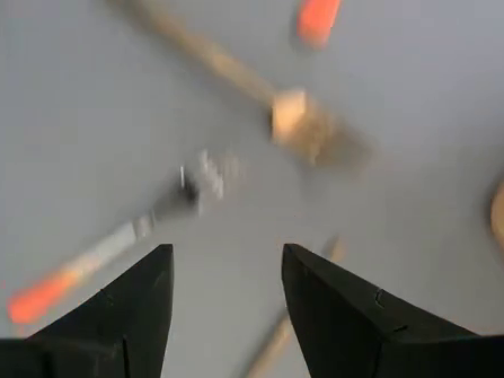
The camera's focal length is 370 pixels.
(1) Relative to the gripper's current aim, how far over and up or down is the gold fork at 295,113?
Solution: right: 45 millimetres and up: 27 millimetres
(2) Need the left-right offset of the orange-handled fork at 85,271 wrt the fingertips.
Solution: left: 84 millimetres
(3) How far in front of the end effector tip, along its axis, is the gold fork at 295,113?
Solution: 125 millimetres
(4) How far is the orange-handled fork at 85,271 beyond where the jaws currently end, along the gripper axis?
Solution: 103 millimetres
(5) Am I supposed to move up or down in my camera frame to point at the orange-handled fork at 85,271?
Solution: down
